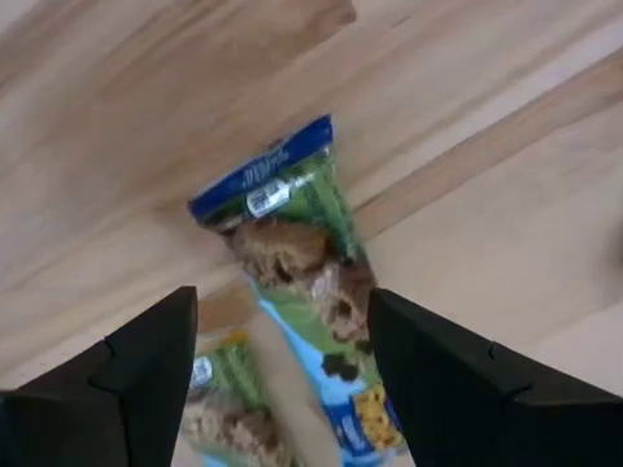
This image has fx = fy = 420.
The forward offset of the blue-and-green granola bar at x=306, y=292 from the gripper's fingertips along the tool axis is 15 millimetres.
